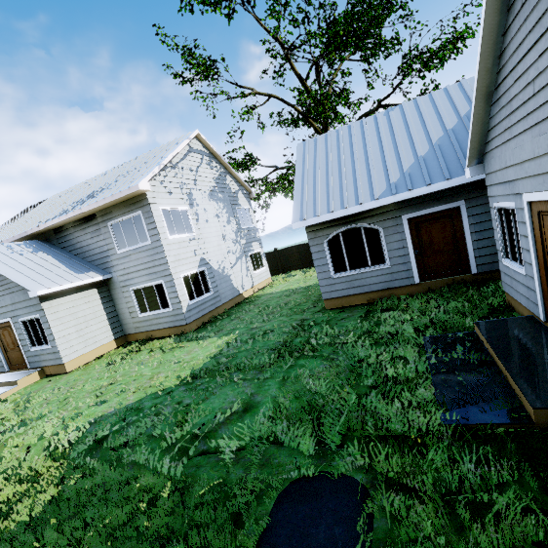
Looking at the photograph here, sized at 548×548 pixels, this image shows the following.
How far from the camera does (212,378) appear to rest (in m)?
7.94

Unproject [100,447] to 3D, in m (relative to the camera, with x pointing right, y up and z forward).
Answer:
(-3.56, -3.57, 6.37)

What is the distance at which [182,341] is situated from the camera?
1250 cm

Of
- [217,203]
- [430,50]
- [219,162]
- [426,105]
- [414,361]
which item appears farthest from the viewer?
[219,162]

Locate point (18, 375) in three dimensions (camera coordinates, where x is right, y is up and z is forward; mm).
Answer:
(-10329, -4123, 12593)

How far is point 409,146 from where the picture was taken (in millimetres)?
10370

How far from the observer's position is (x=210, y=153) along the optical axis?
1821 cm

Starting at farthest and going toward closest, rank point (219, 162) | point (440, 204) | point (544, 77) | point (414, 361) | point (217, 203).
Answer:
point (219, 162)
point (217, 203)
point (440, 204)
point (414, 361)
point (544, 77)

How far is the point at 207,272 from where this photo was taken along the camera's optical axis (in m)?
15.6

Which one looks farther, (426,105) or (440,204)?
(426,105)

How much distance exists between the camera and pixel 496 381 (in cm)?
456

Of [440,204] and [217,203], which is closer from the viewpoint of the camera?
[440,204]

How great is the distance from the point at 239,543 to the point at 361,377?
3.50 meters

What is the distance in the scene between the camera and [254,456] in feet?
15.3

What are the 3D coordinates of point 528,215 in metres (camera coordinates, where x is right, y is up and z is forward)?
(4.22, 0.98, 5.17)

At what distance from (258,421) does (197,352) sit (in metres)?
5.59

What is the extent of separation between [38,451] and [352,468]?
705cm

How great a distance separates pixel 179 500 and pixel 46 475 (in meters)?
3.20

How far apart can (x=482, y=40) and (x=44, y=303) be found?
14.8 meters

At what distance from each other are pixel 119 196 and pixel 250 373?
931cm

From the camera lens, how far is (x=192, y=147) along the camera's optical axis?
16.7m

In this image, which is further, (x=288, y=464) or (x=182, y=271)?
(x=182, y=271)

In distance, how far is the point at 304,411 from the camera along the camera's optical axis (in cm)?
558
